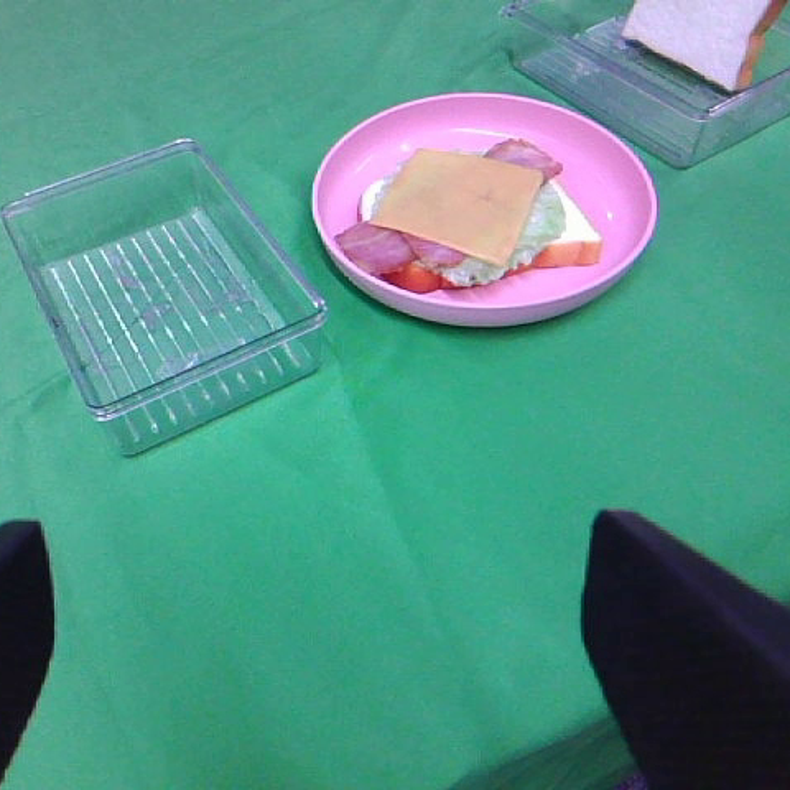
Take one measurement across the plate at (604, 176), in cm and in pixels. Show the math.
Actual size ≈ 20.9 cm
Opposite edges: (311, 209), (657, 209)
Size in pixels = 657 - 311 = 346 px
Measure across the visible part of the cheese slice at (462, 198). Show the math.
Actual size ≈ 8.9 cm
Opposite edges: (395, 176), (526, 220)
Size in pixels = √((526 - 395)² + (220 - 176)²) = 138 px
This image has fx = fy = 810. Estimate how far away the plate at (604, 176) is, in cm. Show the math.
Distance from the camera = focal length × actual size / size in pixels = 810 × 20.9 / 346 = 48.9 cm
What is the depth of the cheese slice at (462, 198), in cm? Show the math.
Distance from the camera = focal length × actual size / size in pixels = 810 × 8.9 / 138 = 52.2 cm
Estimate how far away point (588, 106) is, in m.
0.605
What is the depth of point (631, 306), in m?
0.482
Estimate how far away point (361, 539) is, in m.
0.395
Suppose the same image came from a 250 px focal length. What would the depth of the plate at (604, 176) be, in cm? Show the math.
Distance from the camera = focal length × actual size / size in pixels = 250 × 20.9 / 346 = 15.1 cm
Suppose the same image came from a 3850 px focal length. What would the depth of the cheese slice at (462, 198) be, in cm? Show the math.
Distance from the camera = focal length × actual size / size in pixels = 3850 × 8.9 / 138 = 248.3 cm
